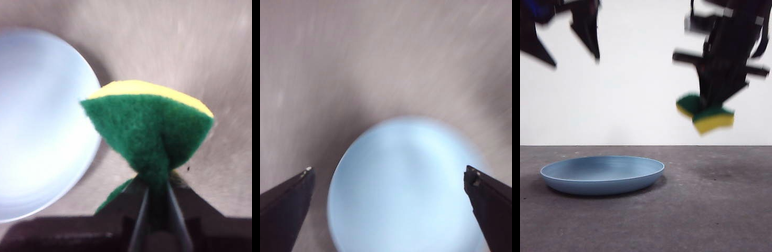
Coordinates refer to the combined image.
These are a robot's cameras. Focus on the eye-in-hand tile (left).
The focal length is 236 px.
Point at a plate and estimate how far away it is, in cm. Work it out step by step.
Location: (32, 126)
Edges: (43, 31), (43, 209)
Size in the image = 209 - 31 = 178 px
True size ≈ 18.9 cm
Depth = focal length × true size / size in the image = 236 × 18.9 / 178 = 25.1 cm
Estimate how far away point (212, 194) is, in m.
0.244
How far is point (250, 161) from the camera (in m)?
0.250
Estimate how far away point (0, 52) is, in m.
0.273
